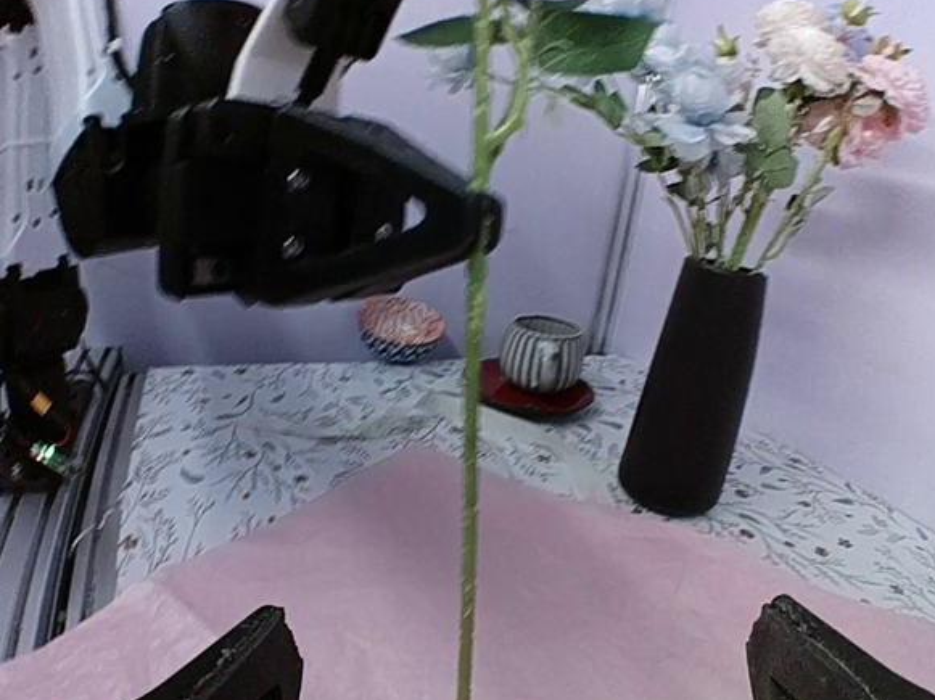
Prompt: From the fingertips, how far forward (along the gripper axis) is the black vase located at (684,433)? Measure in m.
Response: roughly 0.298 meters

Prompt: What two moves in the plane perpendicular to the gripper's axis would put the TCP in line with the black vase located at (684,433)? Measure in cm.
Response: right: 13.5 centimeters, down: 14.9 centimeters

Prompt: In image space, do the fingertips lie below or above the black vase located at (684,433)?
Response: below

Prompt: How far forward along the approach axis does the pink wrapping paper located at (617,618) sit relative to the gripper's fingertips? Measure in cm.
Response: roughly 15.6 centimeters

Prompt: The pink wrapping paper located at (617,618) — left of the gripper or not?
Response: no

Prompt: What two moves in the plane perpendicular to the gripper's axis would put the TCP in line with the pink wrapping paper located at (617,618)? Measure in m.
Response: right: 0.063 meters, down: 0.198 meters

